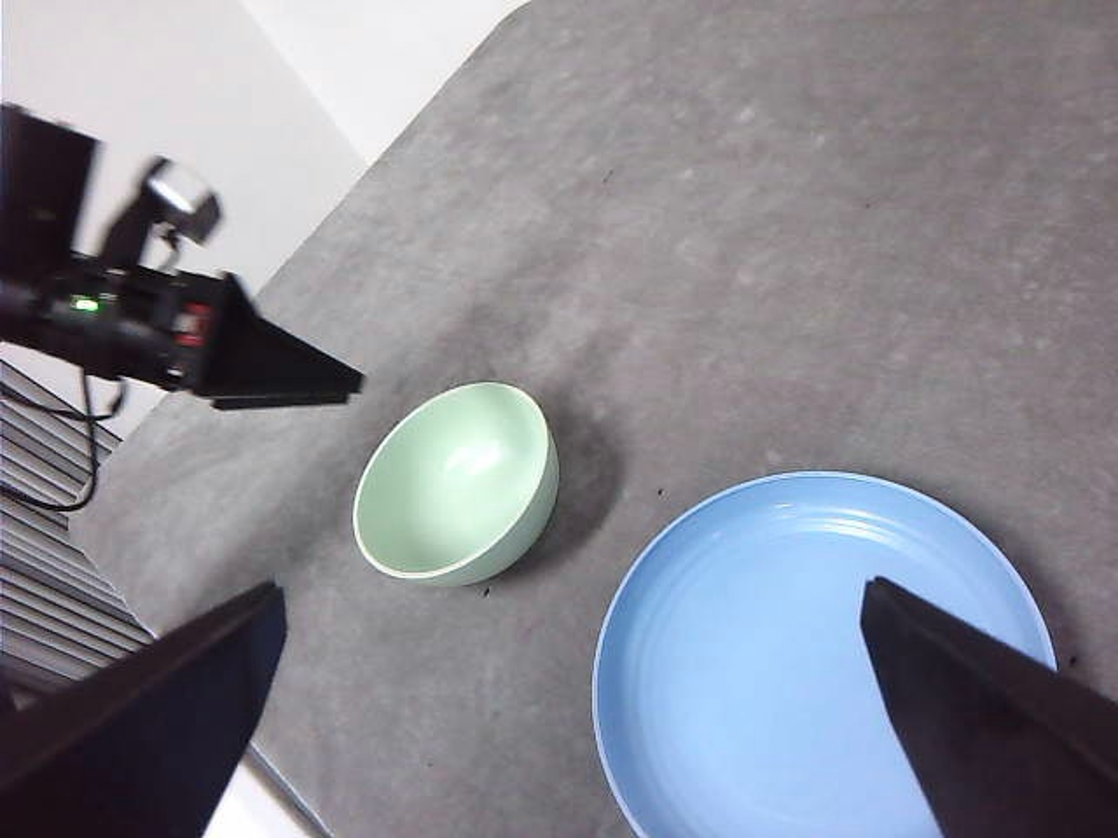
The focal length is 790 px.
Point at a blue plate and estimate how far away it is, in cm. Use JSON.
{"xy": [743, 725], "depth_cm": 36.6}
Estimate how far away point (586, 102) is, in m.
0.76
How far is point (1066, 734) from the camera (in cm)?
7.8
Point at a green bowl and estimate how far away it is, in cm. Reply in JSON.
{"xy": [456, 489], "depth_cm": 53.3}
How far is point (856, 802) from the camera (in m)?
0.33
